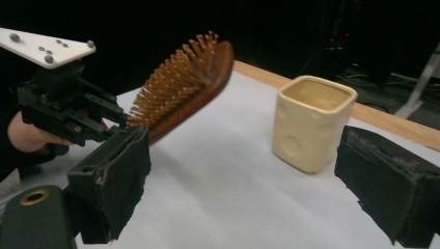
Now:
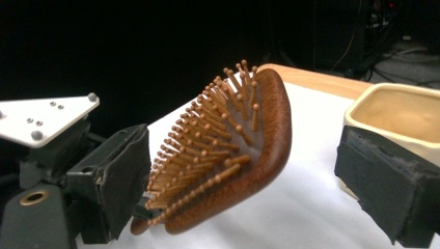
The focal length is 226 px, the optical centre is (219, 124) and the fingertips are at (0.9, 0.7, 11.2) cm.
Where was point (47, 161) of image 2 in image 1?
[48, 84]
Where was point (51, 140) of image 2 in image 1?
[58, 66]
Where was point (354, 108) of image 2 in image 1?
[285, 88]
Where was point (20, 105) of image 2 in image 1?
[33, 36]
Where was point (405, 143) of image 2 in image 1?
[308, 110]
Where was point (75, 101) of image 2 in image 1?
[76, 44]
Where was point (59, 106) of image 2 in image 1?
[64, 44]
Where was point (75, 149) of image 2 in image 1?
[68, 84]
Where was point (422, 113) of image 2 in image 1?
[330, 100]
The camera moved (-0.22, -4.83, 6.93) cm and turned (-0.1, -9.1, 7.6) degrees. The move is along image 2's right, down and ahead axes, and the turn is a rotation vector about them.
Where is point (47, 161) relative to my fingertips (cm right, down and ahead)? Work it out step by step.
Match in image 1: (48, 84)
Lens distortion: small
Corrected for the turn = (48, 84) rotated by (0.1, 9.1, -7.6) degrees = (95, 106)
Parallax in y = 106 - 161 = -55 px
Pixels from centre = 106 - 124 = -18 px
Depth = (focal length × move down - pixels from centre × move ahead) / parallax = (226 × (-4.83) - (-18) × 6.93) / (-55) = (-1091.58 - (-124.74)) / (-55) = -966.84 / (-55) = 17.6 cm
Right of the camera ≈ -13.6 cm
Down from the camera ≈ 2.9 cm
Offset = (right, down, depth) - fingertips = (-13.6, 2.9, 17.6) - (0.9, 0.7, 11.2) = (-14.5, 2.2, 6.4) cm
Between the fingers? no
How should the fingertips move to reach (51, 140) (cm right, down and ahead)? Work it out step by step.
Match in image 1: (58, 66)
Lens distortion: small
Corrected for the turn = (58, 66) rotated by (0.1, 9.1, -7.6) degrees = (101, 89)
Parallax in y = 89 - 140 = -51 px
Pixels from centre = 89 - 124 = -35 px
Depth = (focal length × move down - pixels from centre × move ahead) / parallax = (226 × (-4.83) - (-35) × 6.93) / (-51) = (-1091.58 - (-242.55)) / (-51) = -849.03 / (-51) = 16.6 cm
Right of the camera ≈ -12.5 cm
Down from the camera ≈ 1.2 cm
Offset = (right, down, depth) - fingertips = (-12.5, 1.2, 16.6) - (0.9, 0.7, 11.2) = (-13.4, 0.5, 5.4) cm
Between the fingers? no
